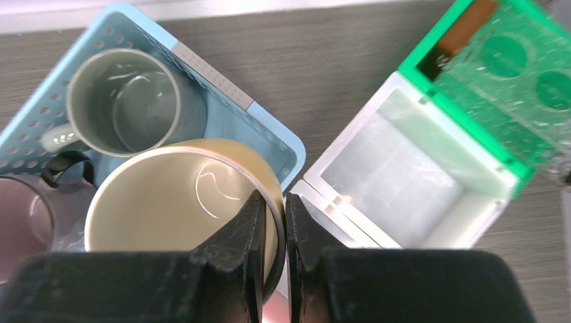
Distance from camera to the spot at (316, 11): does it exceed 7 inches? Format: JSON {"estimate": true}
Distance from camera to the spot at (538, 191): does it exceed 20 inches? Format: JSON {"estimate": false}
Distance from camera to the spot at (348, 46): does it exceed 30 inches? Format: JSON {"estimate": false}
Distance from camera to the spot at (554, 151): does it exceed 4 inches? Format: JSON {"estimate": true}
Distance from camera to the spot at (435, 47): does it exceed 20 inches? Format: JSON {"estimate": false}
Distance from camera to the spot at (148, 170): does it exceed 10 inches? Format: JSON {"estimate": false}
